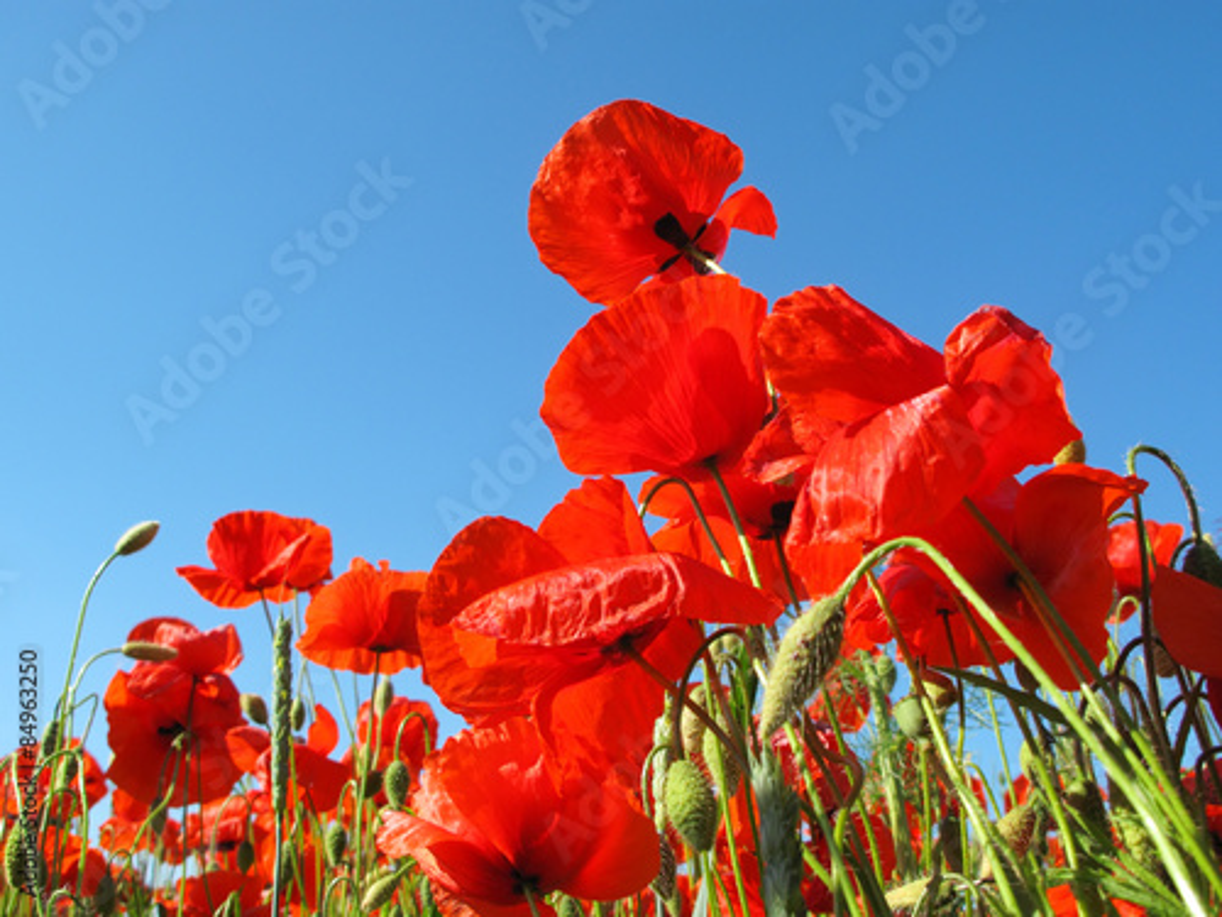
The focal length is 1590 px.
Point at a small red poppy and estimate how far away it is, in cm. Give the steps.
Position in the image: (639, 201)
Endpoints: (529, 221), (758, 191)
Size in the image = √((758 - 529)² + (221 - 191)²) = 231 px
True size ≈ 5.3 cm
Depth = focal length · true size / size in the image = 1590 · 5.3 / 231 = 36.5 cm
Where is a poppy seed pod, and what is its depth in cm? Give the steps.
Position in the image: (802, 663)
Endpoints: (763, 739), (839, 592)
Size in the image = √((839 - 763)² + (739 - 592)²) = 165 px
True size ≈ 2.5 cm
Depth = focal length · true size / size in the image = 1590 · 2.5 / 165 = 24.1 cm
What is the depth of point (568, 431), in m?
0.300
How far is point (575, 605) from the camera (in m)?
0.275
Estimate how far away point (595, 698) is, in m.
0.315
